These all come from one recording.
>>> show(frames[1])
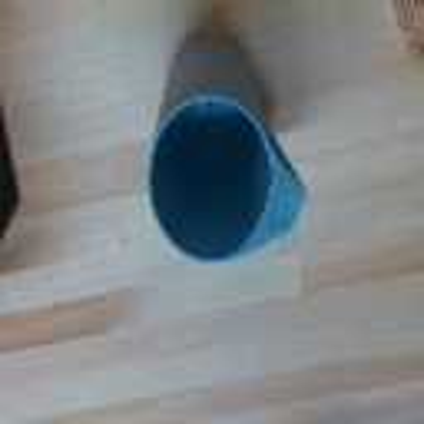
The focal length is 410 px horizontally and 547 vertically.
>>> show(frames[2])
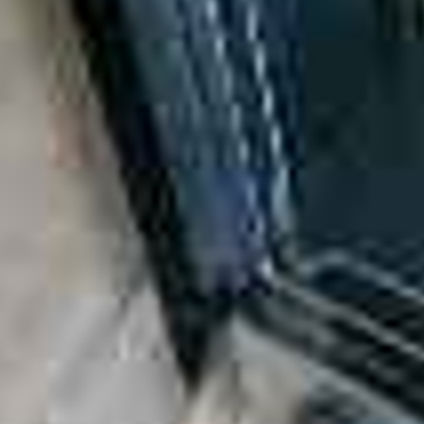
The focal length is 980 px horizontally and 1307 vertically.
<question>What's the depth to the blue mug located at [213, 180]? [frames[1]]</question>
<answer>340 mm</answer>
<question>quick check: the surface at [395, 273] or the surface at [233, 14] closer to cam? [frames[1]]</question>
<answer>the surface at [233, 14]</answer>
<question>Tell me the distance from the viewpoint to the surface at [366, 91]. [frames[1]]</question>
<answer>342 mm</answer>
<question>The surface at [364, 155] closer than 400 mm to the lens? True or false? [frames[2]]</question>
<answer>true</answer>
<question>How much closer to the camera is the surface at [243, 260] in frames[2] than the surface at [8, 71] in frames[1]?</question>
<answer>67 mm</answer>
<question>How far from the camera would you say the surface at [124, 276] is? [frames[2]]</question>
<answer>267 mm</answer>
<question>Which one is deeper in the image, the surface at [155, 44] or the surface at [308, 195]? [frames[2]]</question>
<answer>the surface at [308, 195]</answer>
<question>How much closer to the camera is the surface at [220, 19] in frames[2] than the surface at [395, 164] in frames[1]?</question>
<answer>132 mm</answer>
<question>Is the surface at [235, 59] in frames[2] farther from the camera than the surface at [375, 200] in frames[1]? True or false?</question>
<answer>false</answer>
